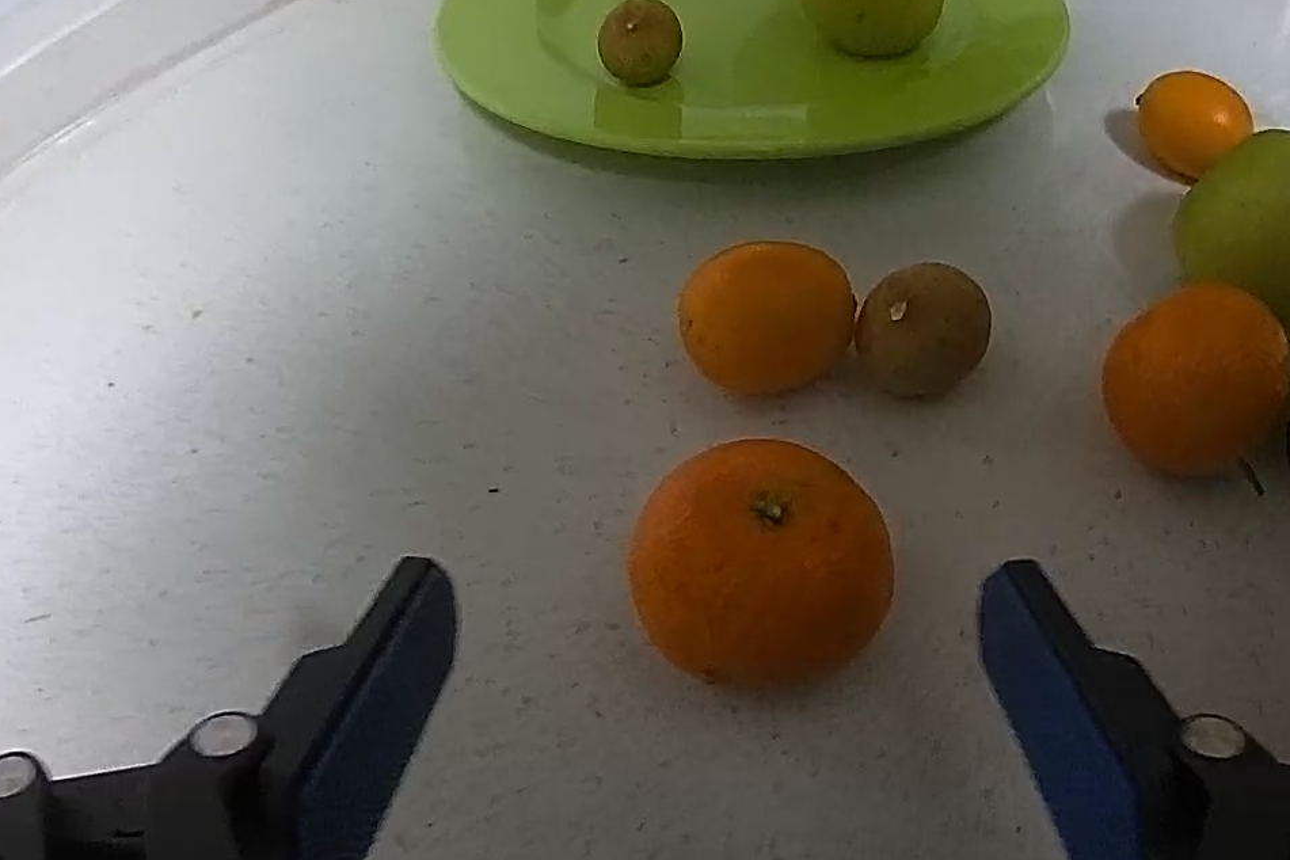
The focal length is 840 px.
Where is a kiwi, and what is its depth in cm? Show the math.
Pixel: (925, 319)
Opposite edges: (872, 380), (973, 279)
Size in the image = √((973 − 872)² + (380 − 279)²) = 143 px
Actual size ≈ 3.0 cm
Depth = focal length × actual size ÷ size in the image = 840 × 3.0 ÷ 143 = 17.6 cm
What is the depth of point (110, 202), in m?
0.25
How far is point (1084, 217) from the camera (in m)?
0.21
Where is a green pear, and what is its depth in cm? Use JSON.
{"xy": [1271, 221], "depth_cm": 15.5}
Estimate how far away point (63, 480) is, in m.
0.17
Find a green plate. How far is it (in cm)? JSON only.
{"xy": [760, 87], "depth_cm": 24.9}
